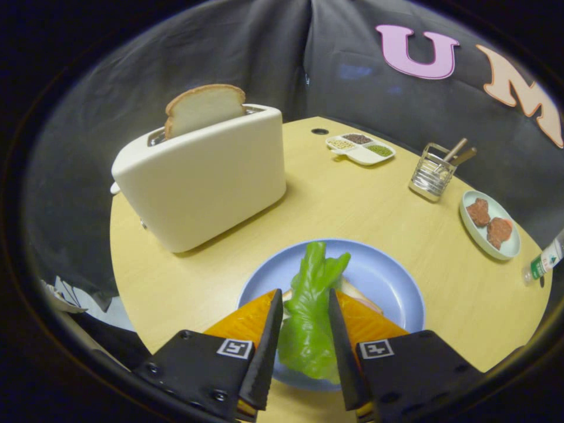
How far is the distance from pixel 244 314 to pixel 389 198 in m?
0.34

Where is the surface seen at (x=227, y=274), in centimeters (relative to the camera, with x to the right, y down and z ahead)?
(-7.6, 9.5, 24.1)

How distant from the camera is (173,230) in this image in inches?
8.61

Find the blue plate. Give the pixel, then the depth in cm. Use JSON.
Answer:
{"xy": [389, 282], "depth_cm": 19.4}

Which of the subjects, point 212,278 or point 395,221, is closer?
point 212,278

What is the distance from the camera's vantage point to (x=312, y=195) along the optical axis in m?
0.35

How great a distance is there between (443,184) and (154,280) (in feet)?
1.79

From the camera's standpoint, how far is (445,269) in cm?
20.7

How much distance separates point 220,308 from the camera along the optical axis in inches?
8.09

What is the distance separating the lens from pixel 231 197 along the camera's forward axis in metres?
0.24

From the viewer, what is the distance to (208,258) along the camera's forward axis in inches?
10.27

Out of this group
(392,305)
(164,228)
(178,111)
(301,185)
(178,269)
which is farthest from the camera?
(301,185)

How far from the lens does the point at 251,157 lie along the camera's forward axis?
0.22 m

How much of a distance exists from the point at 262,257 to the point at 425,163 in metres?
0.35

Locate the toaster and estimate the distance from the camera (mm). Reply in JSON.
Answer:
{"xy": [207, 175], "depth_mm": 201}

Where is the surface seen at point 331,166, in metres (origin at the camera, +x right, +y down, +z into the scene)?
(0.110, -0.118, 0.416)

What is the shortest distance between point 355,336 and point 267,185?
0.795 feet

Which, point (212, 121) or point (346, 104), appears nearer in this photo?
point (212, 121)

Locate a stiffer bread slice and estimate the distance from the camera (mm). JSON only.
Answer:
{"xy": [205, 109], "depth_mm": 162}

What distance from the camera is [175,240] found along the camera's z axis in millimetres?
231
